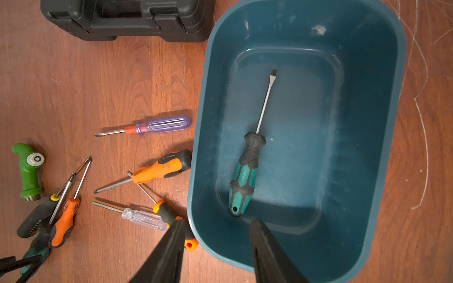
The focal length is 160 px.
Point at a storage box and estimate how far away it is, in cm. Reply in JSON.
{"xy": [203, 118], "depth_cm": 16.5}
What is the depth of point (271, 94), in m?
0.204
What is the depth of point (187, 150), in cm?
21.4
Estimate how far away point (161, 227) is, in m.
0.234
